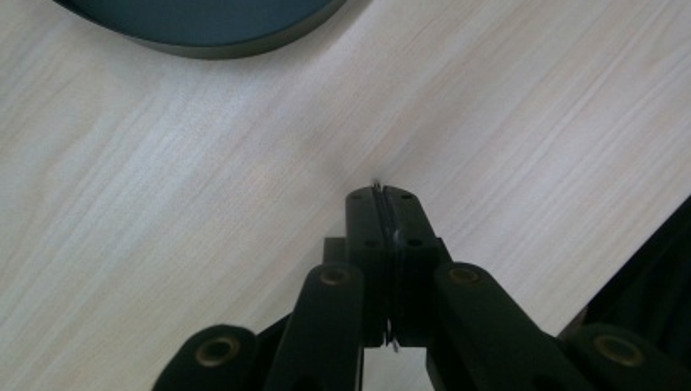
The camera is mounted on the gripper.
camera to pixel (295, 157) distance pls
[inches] 6.3 inches
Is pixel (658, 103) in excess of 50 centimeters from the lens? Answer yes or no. No
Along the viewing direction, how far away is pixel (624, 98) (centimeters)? 17.9 centimeters
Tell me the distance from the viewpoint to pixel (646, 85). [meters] 0.179 meters
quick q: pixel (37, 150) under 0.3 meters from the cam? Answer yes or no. Yes
